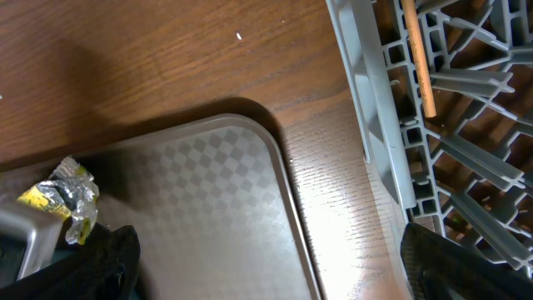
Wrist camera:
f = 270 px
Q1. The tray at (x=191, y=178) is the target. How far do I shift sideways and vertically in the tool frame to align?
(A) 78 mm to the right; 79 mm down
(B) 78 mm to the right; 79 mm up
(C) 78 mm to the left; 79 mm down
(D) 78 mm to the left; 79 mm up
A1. (C) 78 mm to the left; 79 mm down

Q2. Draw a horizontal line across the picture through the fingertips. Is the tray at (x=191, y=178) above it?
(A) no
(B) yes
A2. (B) yes

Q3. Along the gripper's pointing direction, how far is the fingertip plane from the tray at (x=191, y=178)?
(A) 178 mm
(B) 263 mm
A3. (A) 178 mm

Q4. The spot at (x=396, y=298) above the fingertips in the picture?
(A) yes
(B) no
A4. (B) no

